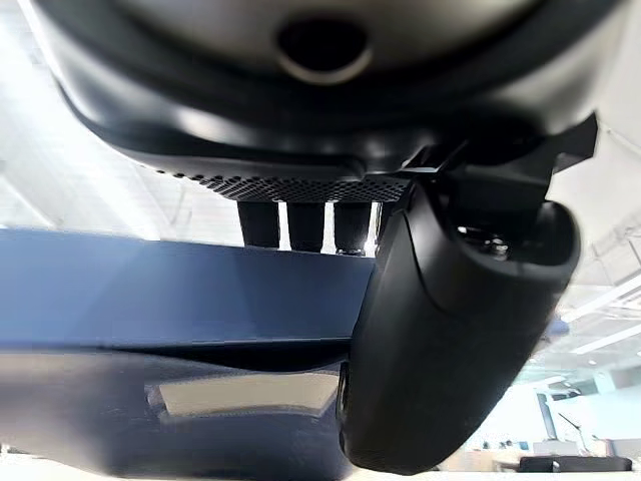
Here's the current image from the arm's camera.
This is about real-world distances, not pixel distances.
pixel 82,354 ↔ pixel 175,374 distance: 0.023 m
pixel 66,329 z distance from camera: 0.074 m
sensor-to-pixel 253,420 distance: 0.115 m
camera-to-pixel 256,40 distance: 0.043 m
